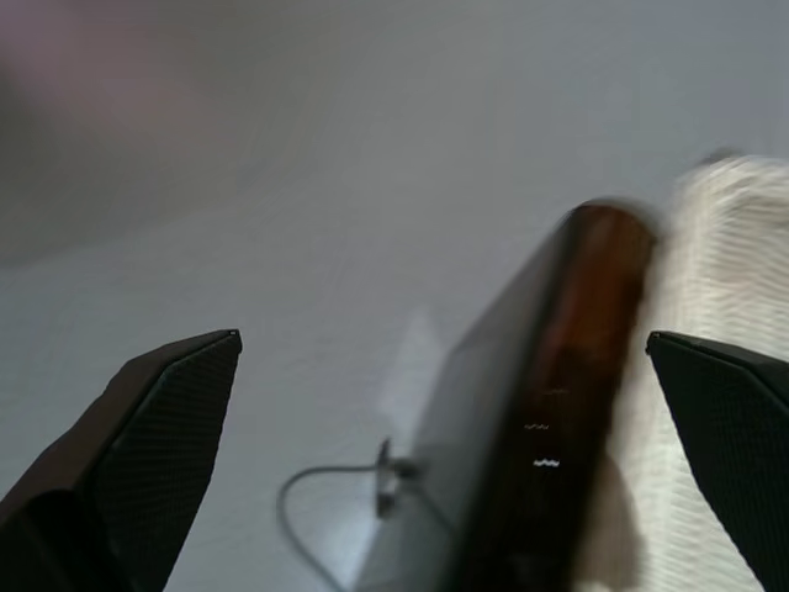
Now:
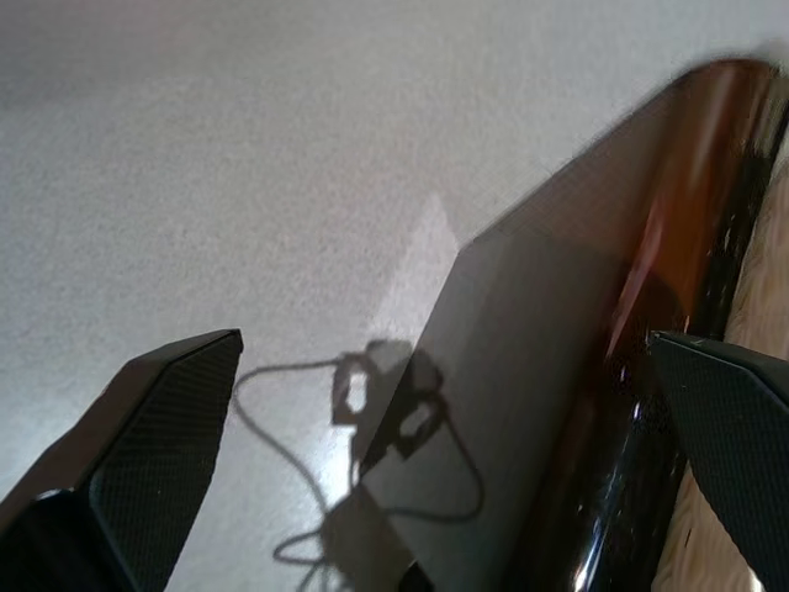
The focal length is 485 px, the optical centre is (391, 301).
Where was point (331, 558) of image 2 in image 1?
out of view
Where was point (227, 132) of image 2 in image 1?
[235, 260]
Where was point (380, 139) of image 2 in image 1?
[369, 258]
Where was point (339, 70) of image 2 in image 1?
[333, 201]
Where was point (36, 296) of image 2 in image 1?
[61, 416]
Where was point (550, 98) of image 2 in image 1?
[522, 210]
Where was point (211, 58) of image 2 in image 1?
[223, 198]
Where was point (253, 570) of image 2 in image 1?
out of view
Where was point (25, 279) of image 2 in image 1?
[53, 400]
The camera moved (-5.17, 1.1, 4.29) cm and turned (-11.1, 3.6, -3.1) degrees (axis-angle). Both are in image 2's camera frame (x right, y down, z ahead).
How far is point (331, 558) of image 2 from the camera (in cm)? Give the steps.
In image 1: out of view, so can't triangulate
Depth ≈ 49.1 cm
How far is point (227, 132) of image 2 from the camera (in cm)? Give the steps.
In image 1: (235, 260)
Lens distortion: small
With the camera's turn undone = (235, 260) rotated by (11.1, -3.6, 3.1) degrees = (199, 151)
Disparity in x = 199 - 227 = -28 px
Pixels from centre = 199 - 391 = -192 px
Depth = (focal length × move right - pixels from centre × move ahead) / disparity = (485 × (-5.17) - (-192) × 4.29) / (-28) = (-2507.45 - (-823.68)) / (-28) = -1683.77 / (-28) = 60.1 cm
